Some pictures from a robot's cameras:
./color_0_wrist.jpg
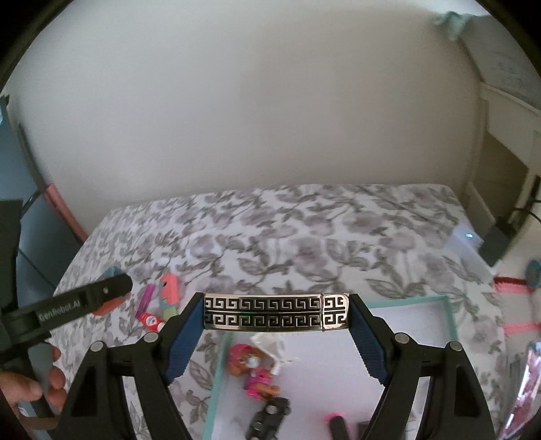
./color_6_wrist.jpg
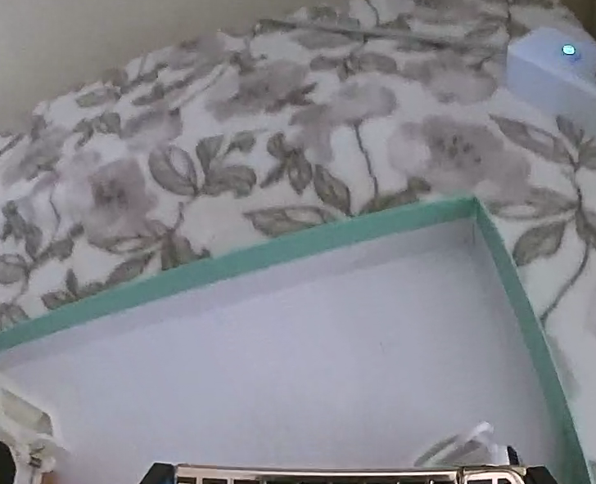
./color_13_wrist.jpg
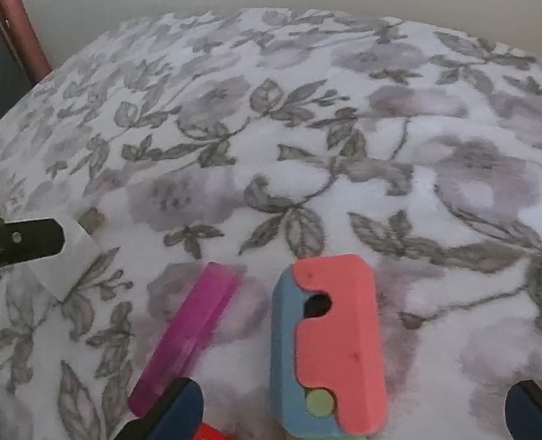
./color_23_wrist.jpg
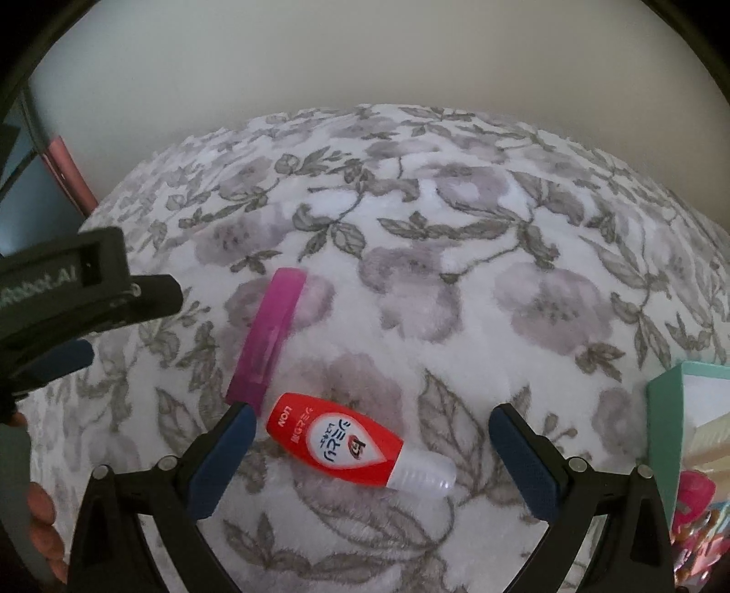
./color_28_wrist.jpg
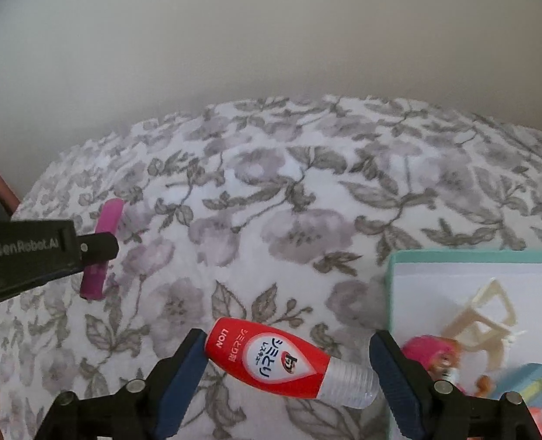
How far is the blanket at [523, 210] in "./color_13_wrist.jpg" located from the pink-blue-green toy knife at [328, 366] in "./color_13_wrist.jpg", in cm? 12.1 centimeters
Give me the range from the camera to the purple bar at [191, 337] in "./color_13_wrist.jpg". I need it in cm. 15.3 centimeters
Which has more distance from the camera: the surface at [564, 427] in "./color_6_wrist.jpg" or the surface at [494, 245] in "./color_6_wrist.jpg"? the surface at [494, 245] in "./color_6_wrist.jpg"
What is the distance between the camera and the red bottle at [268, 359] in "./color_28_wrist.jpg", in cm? 8.7 centimeters
